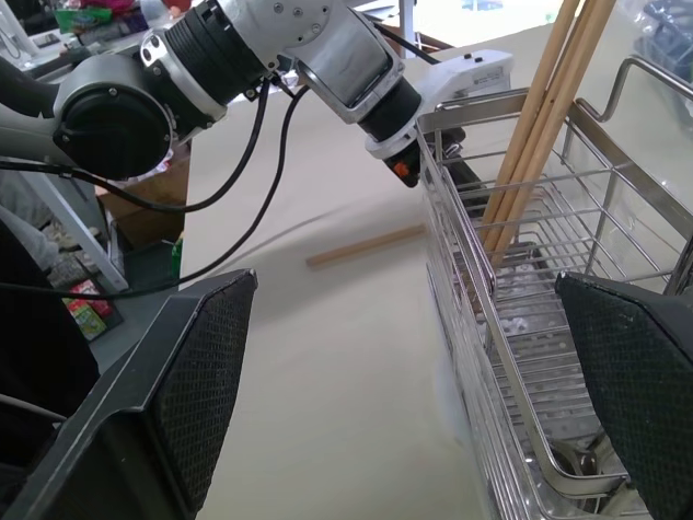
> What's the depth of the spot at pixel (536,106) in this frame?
24.0 centimetres
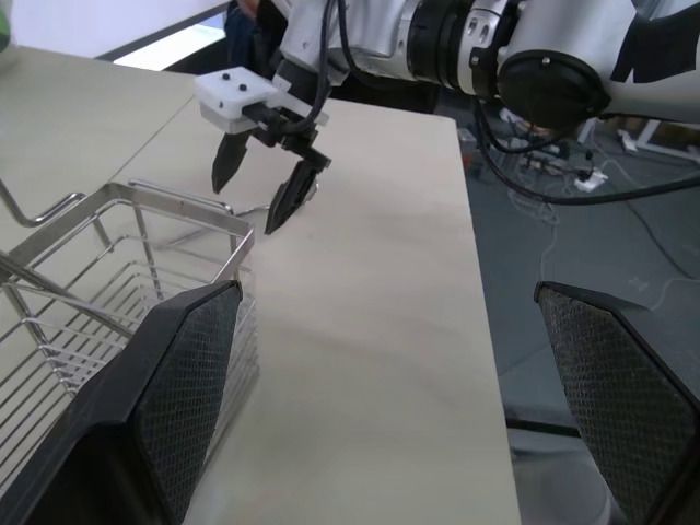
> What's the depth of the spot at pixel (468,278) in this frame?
40.9 centimetres
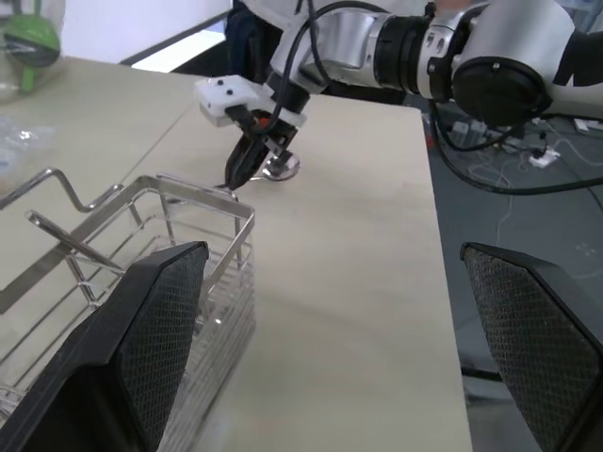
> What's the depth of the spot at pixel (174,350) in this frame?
7.8 centimetres
